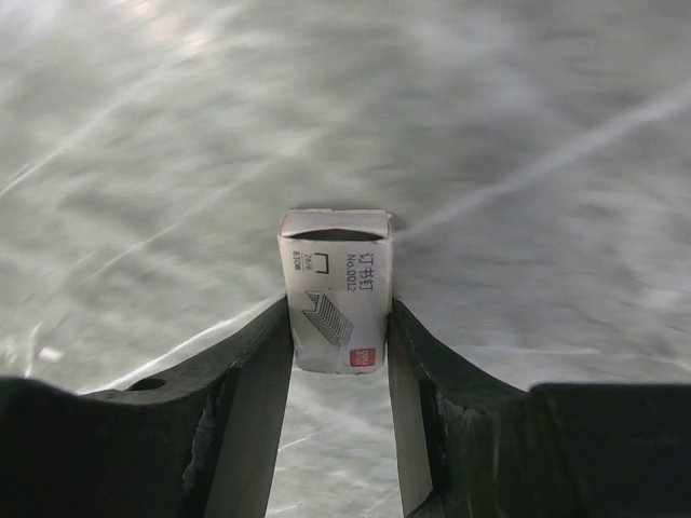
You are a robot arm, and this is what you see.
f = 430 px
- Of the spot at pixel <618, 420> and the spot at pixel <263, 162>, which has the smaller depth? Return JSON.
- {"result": "spot at pixel <618, 420>"}
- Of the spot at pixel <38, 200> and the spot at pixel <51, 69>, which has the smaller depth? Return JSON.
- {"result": "spot at pixel <51, 69>"}
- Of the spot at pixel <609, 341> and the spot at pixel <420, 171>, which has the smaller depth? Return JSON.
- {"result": "spot at pixel <420, 171>"}
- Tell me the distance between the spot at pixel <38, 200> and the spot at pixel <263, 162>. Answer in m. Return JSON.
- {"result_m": 0.073}
